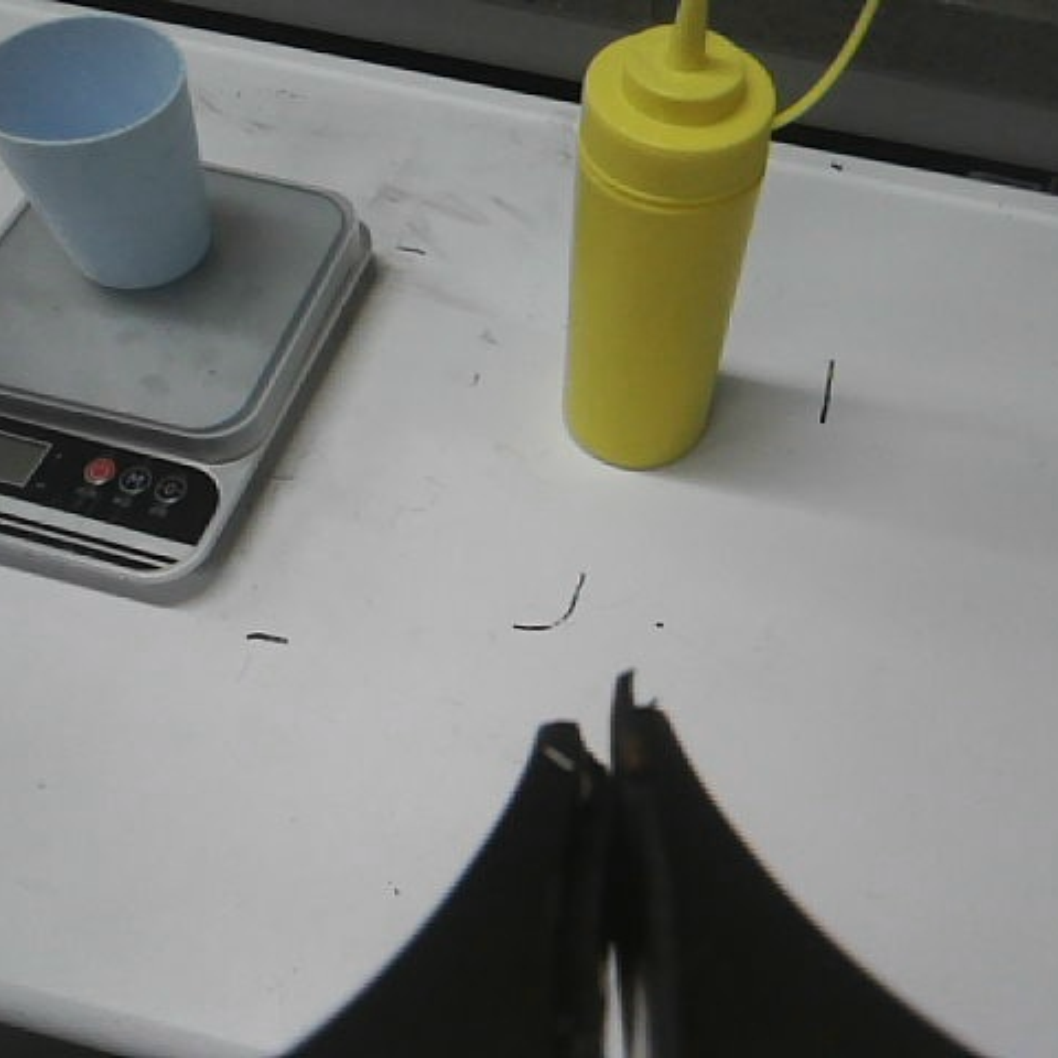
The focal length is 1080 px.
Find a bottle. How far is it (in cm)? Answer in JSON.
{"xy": [677, 104], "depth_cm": 32.6}
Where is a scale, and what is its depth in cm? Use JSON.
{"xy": [87, 430], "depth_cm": 43.0}
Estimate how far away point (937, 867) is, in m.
0.376
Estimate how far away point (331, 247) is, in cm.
47.4
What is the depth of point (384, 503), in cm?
44.7
